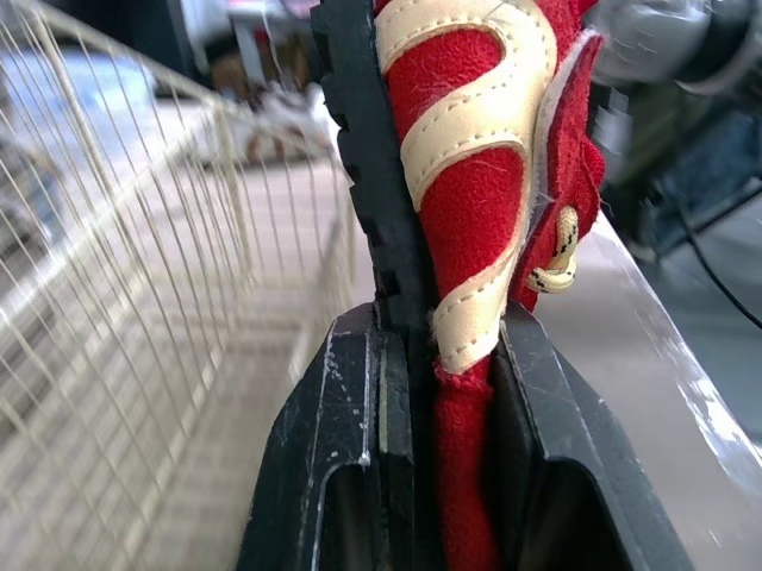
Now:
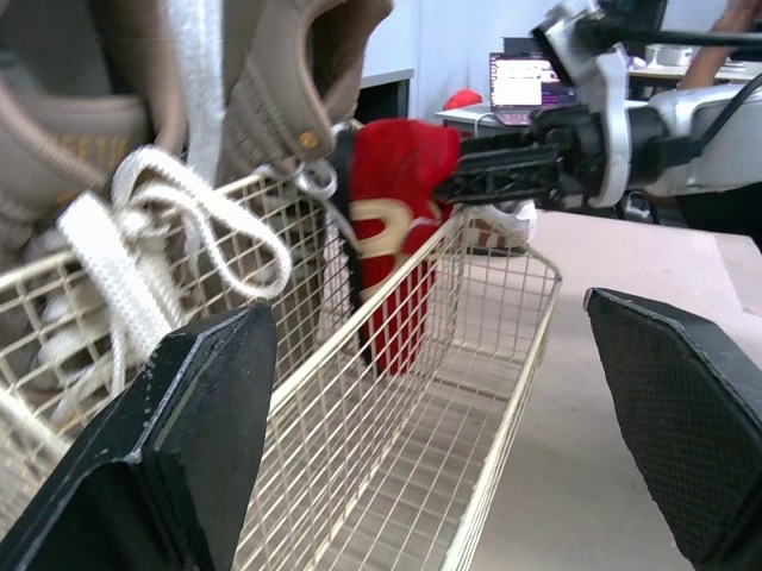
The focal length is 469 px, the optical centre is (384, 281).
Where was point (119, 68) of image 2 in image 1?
out of view
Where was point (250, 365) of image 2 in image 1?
on the gripper
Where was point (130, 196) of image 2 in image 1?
out of view
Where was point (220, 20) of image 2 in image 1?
out of view
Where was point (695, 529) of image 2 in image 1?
on the gripper
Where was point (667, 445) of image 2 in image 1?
on the gripper
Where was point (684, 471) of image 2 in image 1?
on the gripper
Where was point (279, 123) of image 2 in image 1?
out of view
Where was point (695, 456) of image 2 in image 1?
on the gripper
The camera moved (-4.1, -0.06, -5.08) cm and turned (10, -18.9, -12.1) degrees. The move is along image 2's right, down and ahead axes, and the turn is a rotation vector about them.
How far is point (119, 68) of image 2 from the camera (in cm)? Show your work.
Same point in image 1: out of view, so can't triangulate
Depth ≈ 17.4 cm
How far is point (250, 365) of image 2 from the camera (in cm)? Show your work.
Same point in image 1: it moves with the camera, so can't triangulate
Depth ≈ 8.2 cm
